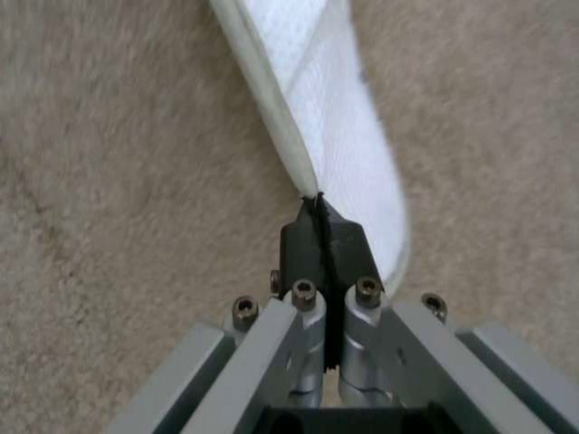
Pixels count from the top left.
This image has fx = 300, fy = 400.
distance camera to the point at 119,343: 12.5 centimeters.
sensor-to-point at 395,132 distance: 19.2 centimeters.
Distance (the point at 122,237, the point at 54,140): 3.8 centimeters.
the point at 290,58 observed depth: 14.0 centimeters.
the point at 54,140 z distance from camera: 11.6 centimeters.
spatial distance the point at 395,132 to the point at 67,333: 19.1 centimeters.
